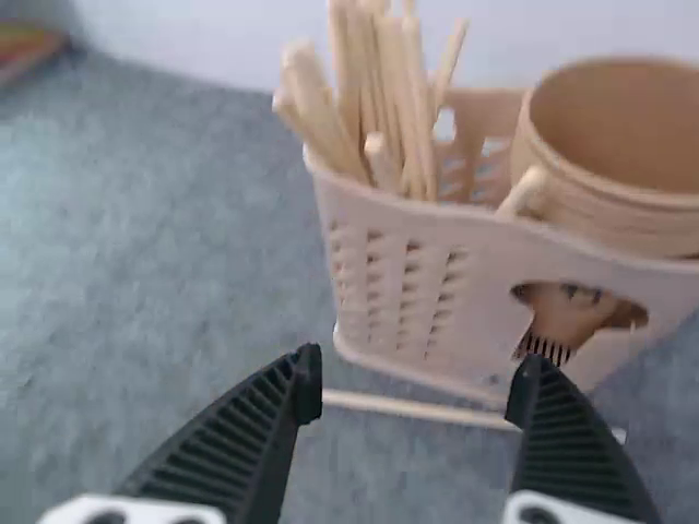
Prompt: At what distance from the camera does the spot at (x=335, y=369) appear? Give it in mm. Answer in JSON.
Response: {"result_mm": 286}

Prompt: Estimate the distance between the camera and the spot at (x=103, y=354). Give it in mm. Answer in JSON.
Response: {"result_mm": 291}

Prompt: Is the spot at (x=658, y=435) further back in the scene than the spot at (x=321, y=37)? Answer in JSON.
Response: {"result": false}

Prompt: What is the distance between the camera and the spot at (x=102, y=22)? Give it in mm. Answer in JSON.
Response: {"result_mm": 455}

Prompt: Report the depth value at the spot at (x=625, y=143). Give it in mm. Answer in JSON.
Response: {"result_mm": 182}

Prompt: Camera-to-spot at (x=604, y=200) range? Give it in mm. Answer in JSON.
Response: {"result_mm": 135}

